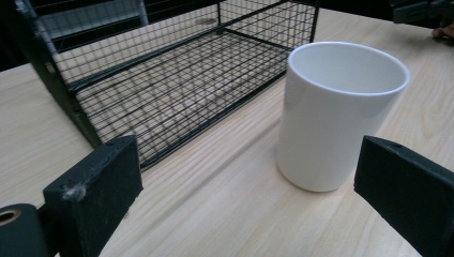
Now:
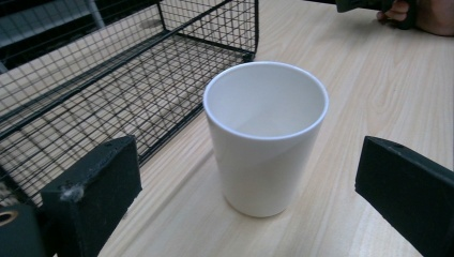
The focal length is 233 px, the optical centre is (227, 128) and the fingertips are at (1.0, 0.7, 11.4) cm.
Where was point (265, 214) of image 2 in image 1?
[317, 189]
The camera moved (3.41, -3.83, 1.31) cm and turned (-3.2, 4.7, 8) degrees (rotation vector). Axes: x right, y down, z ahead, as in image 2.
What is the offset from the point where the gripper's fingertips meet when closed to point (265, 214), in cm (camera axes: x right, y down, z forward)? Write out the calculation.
Match in image 1: (317, 189)
Lens distortion: small
Without the rotation = (317, 189) rotated by (3.2, -4.7, -8) degrees = (301, 163)
Shift in y = 163 - 214 = -51 px
Pixels from centre = 163 - 128 = 35 px
Depth = (focal length * move down - pixels from centre * move ahead) / shift = (233 * (-3.83) - 35 * 1.31) / (-51) = (-892.39 - 45.85) / (-51) = -938.24 / (-51) = 18.4 cm
Right of the camera = (x - centre x) * depth / focal length = (265 - 227) * 18.4 / 233 = 3.0 cm
Down from the camera = (y - centre y) * depth / focal length = (214 - 128) * 18.4 / 233 = 6.8 cm
Offset = (right, down, depth) - fingertips = (3.0, 6.8, 18.4) - (1.0, 0.7, 11.4) = (2.0, 6.1, 7.0) cm
Would the fingertips close on that exact spot? no
